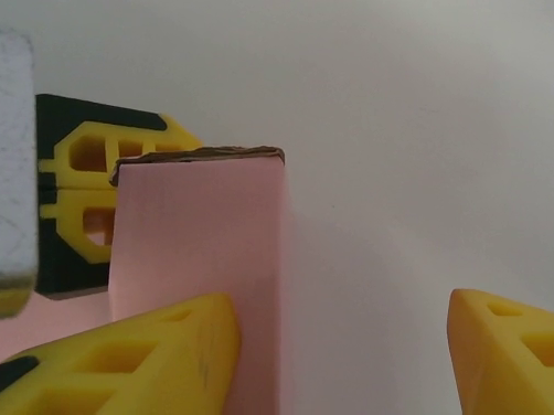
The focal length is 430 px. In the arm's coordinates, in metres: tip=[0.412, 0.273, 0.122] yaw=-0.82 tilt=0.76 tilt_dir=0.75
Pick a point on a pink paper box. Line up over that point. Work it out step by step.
Pink paper box: at (198, 226)
Spot straight below the gripper: (341, 299)
Gap right in the image ≈ -0.032 m
Gap up in the image ≈ 0.019 m
Image right, in the arm's axes = (cos(yaw), sin(yaw)) = (cos(-0.82), sin(-0.82)) = (0.682, -0.731)
Image up, in the arm's axes = (-sin(yaw), cos(yaw)) = (0.731, 0.682)
Move = gap right × image right + gap up × image up = -0.032 × (0.682, -0.731) + 0.019 × (0.731, 0.682) = (-0.008, 0.036) m
New position = tip + move = (0.412, 0.273) + (-0.008, 0.036) = (0.404, 0.309) m
Length of the move = √((-0.008)² + 0.036²) = 0.037 m
Lined up before the move (within 0.02 m)? 0.037 ≥ 0.02, so no
